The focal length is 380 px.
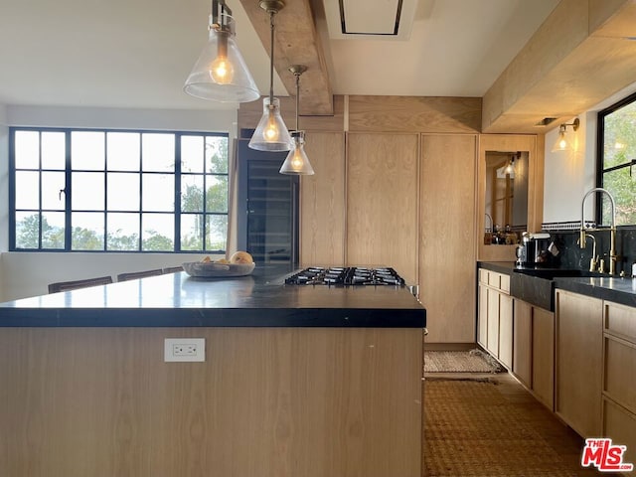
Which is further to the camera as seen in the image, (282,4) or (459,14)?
(459,14)

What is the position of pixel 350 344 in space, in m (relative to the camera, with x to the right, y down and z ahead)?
(0.09, 0.30, 1.08)

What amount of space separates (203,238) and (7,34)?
8.26 feet

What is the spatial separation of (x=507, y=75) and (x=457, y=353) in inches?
101

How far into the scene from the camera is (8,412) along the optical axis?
41.7 inches

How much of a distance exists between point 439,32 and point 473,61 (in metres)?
0.58

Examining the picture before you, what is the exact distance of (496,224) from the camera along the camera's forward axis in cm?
385

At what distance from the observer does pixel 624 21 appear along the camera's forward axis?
1.68 m

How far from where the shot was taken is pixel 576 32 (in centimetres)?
193

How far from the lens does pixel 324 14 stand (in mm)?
2262

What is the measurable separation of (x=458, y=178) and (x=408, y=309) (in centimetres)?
304

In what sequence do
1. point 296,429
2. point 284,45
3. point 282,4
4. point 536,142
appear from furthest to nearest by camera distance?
point 536,142
point 284,45
point 282,4
point 296,429

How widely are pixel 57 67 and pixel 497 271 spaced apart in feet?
13.9

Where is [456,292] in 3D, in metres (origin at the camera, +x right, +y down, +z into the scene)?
(1.40, 0.55, 3.79)

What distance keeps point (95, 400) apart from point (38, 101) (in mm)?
4493

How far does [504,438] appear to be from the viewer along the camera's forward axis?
215 cm

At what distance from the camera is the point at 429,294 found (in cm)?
379

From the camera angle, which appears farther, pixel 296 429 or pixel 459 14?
pixel 459 14

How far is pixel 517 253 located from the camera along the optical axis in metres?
3.58

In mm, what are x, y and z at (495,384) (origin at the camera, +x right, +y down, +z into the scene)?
(1397, 1147, 2957)

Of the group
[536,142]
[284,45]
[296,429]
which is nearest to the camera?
[296,429]

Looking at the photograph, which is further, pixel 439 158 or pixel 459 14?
pixel 439 158

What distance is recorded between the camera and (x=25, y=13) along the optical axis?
2.43 metres
